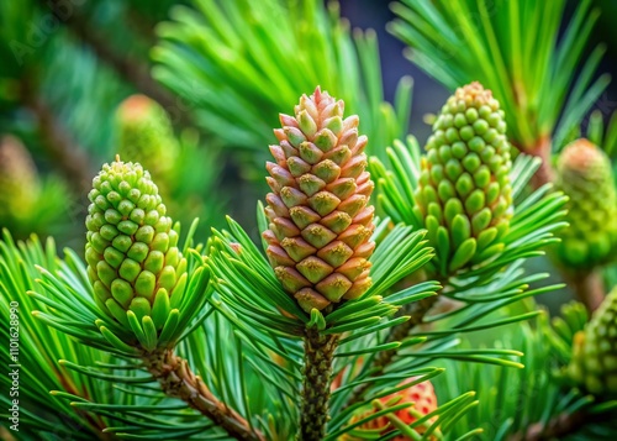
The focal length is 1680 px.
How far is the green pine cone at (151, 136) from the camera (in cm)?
63.9
